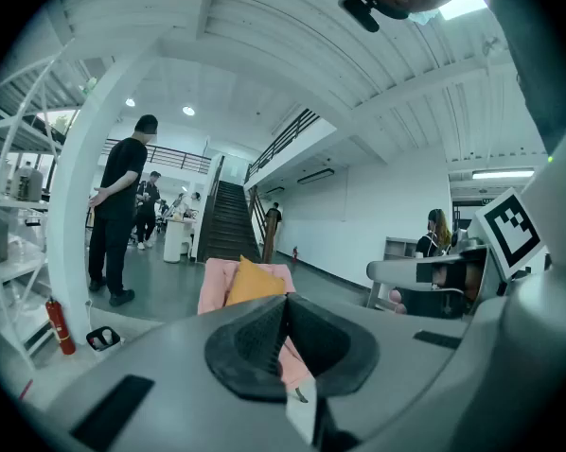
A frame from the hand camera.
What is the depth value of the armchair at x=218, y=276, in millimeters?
Close to 871 millimeters.
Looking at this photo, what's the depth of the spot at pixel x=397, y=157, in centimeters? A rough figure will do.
205 centimeters from the camera.
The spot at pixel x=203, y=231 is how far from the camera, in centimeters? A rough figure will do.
The depth is 248 centimeters.
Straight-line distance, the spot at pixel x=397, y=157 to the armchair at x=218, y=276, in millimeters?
The distance is about 3204 millimeters.
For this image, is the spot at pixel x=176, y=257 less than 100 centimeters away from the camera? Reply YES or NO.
NO
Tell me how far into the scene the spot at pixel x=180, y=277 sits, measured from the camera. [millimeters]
1721 millimeters from the camera.
